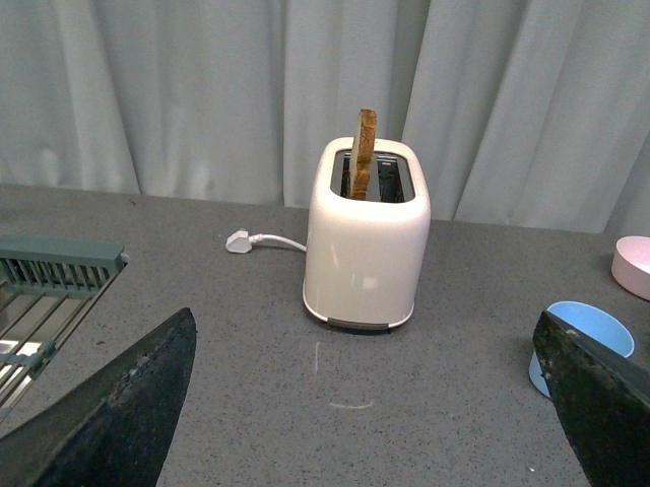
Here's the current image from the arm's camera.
[INFO] camera-to-surface at 304,360 distance: 44 centimeters
[INFO] nearest pick (the surface at 83,100, the surface at 603,417): the surface at 603,417
[INFO] closest between the surface at 471,391 and the surface at 603,189: the surface at 471,391
[INFO] the surface at 351,103 depth (from camera): 62 centimeters
[INFO] the surface at 351,103–the surface at 15,112 distance: 57 centimeters
[INFO] the surface at 15,112 range from camera: 68 centimeters
[INFO] the surface at 603,417–the surface at 471,391 distance: 38 centimeters
